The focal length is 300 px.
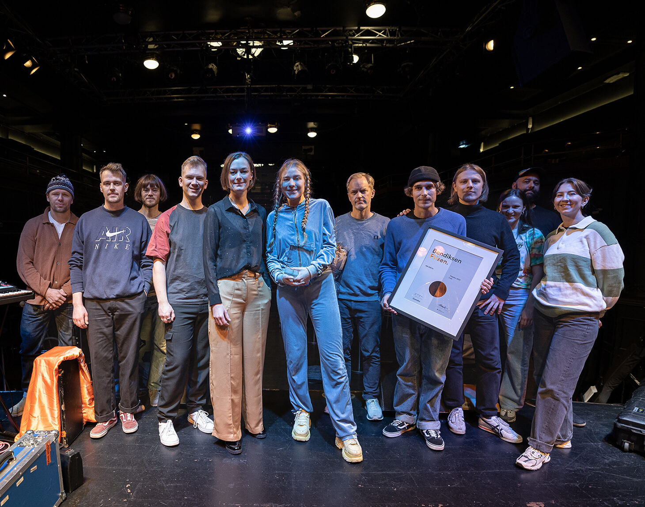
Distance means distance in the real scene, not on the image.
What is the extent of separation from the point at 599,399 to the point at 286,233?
3604mm

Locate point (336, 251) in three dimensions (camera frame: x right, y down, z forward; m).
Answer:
(0.12, -0.01, 2.62)

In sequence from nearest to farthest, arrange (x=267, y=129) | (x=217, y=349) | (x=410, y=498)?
(x=410, y=498) → (x=217, y=349) → (x=267, y=129)

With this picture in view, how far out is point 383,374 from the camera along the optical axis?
114 inches

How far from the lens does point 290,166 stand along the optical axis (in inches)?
85.8

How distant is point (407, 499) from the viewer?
1.75m

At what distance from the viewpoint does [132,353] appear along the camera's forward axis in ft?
7.94

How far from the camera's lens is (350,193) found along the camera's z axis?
2.87 meters

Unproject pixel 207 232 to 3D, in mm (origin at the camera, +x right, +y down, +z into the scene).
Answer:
(-804, -144, 2139)

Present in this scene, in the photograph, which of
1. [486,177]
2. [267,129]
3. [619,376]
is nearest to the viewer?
[486,177]

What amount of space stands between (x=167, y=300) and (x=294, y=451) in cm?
144

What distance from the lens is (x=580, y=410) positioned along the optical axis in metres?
2.84

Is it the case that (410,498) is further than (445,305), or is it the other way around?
(445,305)

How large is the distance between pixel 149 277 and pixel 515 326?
3.06m

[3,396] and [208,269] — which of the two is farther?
[3,396]

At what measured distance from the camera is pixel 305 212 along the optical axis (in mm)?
2170

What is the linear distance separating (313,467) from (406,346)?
3.45 feet

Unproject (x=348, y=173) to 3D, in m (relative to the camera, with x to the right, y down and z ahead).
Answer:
(0.95, -2.89, 11.06)

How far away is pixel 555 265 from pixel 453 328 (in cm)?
89

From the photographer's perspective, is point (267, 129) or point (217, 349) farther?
point (267, 129)

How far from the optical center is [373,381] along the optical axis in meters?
2.69

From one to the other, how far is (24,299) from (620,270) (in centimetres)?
399

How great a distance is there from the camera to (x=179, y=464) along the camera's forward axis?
2.03 metres
